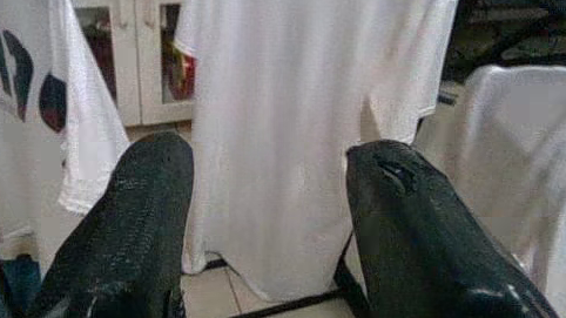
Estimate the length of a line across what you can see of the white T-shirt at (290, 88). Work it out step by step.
Real span ≈ 34.6 cm
Edges: (197, 68), (421, 116)
Apparent span = sqrt((421 - 197)^2 + (116 - 68)^2) = 229 px
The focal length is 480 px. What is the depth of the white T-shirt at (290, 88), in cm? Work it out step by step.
Distance from the camera = focal length * real span / apparent span = 480 * 34.6 / 229 = 72.5 cm
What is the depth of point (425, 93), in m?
0.630
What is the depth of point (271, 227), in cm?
94.9
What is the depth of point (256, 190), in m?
0.912
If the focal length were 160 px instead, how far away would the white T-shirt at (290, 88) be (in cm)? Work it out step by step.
Distance from the camera = focal length * real span / apparent span = 160 * 34.6 / 229 = 24.2 cm
